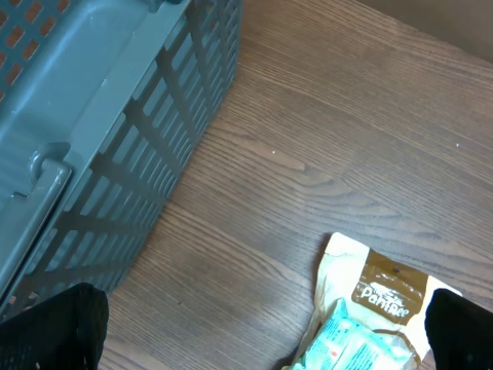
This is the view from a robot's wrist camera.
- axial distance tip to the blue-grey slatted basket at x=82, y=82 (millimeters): 363
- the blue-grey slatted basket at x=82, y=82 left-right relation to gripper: left
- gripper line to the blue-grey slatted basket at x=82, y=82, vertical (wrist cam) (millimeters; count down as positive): -4
